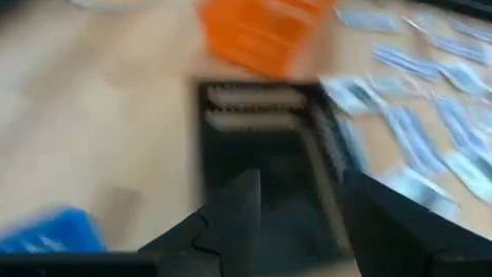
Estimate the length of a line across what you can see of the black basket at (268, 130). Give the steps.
Actual size ≈ 15.4 cm
Edges: (275, 83), (283, 272)
Apparent size = sqrt((283 - 275)^2 + (272 - 83)^2) = 189 px
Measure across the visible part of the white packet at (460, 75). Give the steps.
Actual size ≈ 6.1 cm
Edges: (443, 64), (484, 91)
Apparent size = sqrt((484 - 443)^2 + (91 - 64)^2) = 49 px
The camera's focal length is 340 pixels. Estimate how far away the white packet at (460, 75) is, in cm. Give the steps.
Depth = focal length * actual size / apparent size = 340 * 6.1 / 49 = 42.3 cm
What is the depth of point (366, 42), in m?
0.456
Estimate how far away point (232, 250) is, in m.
0.065
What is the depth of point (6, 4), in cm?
35.7
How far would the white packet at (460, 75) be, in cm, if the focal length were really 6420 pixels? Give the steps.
Depth = focal length * actual size / apparent size = 6420 * 6.1 / 49 = 799.2 cm
